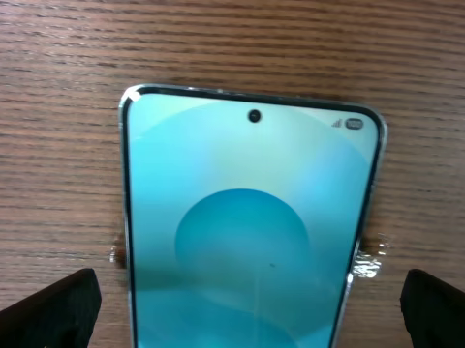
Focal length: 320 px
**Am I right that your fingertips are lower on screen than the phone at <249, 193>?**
Yes.

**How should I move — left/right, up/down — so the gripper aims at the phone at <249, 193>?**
Jog 0.1 cm left and 2.8 cm up.

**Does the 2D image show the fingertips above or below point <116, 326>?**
In the 2D image, the fingertips are above point <116, 326>.

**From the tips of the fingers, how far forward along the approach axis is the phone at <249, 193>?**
The phone at <249, 193> is 0.8 cm ahead.

